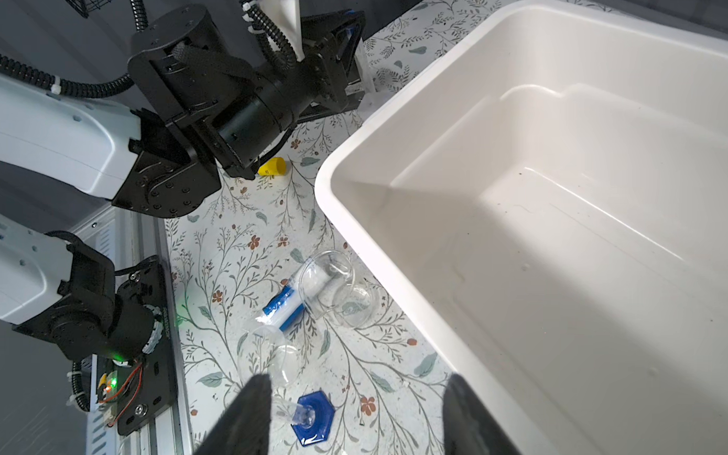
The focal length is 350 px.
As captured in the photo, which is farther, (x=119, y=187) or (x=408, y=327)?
(x=408, y=327)

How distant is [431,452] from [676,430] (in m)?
0.174

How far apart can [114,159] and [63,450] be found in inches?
14.43

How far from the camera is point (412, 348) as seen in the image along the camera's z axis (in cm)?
35.1

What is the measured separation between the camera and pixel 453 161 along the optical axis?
0.330m

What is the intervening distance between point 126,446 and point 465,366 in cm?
41.5

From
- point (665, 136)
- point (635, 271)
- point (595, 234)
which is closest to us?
point (665, 136)

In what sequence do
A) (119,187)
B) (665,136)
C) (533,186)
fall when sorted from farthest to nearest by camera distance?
1. (533,186)
2. (119,187)
3. (665,136)

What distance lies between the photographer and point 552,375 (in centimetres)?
30.3

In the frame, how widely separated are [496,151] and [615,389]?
0.695 feet

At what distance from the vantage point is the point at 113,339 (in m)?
0.401

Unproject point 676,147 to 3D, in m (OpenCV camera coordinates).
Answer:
(0.223, -0.055, 0.251)

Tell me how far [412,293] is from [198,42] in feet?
0.725

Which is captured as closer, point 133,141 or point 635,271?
point 133,141

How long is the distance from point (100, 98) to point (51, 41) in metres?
0.325

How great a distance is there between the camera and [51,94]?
0.781ft

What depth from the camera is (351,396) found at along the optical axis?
351 mm

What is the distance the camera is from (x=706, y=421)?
262mm

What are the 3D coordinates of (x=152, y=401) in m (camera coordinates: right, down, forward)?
(-0.235, 0.179, 0.406)

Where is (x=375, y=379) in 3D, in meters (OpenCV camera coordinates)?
(0.010, 0.133, 0.350)

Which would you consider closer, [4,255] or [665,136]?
[665,136]

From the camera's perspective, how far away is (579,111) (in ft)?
0.967

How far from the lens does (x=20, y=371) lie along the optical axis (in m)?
0.508
